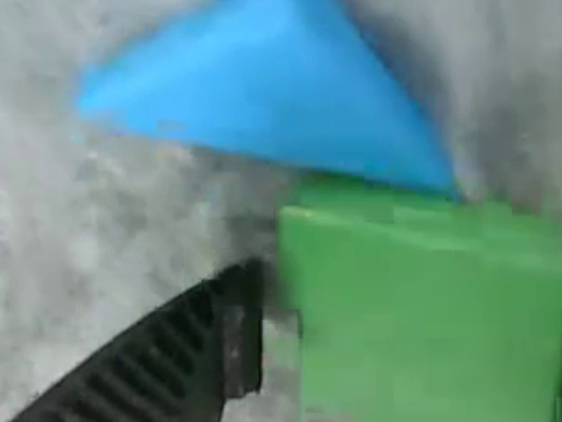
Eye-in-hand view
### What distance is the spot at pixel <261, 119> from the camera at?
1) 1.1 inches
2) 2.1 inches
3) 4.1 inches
3

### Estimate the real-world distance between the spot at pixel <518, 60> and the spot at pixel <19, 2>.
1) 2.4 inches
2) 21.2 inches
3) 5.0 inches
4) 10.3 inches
1

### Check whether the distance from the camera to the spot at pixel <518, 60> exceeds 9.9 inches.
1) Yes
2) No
2

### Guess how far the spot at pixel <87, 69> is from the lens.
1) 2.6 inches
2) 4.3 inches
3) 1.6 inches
2

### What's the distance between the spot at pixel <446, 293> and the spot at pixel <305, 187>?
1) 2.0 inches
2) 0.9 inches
2

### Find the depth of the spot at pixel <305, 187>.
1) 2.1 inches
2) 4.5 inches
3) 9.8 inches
2

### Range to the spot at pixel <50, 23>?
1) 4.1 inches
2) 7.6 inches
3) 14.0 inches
1

